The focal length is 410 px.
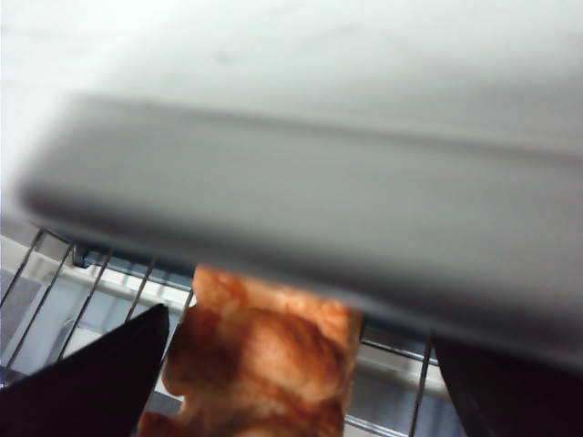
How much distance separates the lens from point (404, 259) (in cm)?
12.5

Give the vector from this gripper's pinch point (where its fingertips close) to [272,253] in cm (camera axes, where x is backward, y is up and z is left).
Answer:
(-1.4, 1.7, 1.0)

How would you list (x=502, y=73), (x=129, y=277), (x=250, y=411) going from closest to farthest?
(x=250, y=411) → (x=502, y=73) → (x=129, y=277)

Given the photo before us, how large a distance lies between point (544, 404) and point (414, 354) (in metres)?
0.094

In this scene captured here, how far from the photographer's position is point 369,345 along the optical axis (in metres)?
0.170

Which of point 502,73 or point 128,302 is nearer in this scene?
point 502,73

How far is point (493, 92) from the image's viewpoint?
0.405ft

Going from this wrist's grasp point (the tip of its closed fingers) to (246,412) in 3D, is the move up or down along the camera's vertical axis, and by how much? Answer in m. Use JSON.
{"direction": "down", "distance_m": 0.018}

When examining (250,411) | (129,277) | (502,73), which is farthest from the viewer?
(129,277)

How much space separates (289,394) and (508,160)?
9.2cm

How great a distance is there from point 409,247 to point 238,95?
0.258 ft

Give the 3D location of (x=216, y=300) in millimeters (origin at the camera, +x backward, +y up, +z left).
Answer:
(-115, -23, 23)

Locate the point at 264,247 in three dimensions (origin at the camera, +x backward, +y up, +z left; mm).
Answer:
(-138, -10, 12)

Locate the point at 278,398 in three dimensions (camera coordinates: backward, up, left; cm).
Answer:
(-10.2, -4.5, 0.5)

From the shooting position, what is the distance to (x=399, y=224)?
127 millimetres

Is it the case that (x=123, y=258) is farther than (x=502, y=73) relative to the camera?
Yes

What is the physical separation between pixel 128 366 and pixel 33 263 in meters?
0.154

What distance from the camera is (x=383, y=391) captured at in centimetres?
17.5

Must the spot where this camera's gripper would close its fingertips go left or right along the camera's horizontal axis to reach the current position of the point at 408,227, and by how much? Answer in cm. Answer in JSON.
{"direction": "right", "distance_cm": 3.3}

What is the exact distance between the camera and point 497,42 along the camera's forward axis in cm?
11.9

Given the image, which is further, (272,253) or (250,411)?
(272,253)

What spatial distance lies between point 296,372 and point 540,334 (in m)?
0.070

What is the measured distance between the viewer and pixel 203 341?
10.9 centimetres

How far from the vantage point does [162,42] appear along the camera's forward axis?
150 mm

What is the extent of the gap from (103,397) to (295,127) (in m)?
0.096

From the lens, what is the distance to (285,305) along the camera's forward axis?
4.36 inches

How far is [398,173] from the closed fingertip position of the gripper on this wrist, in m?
0.054
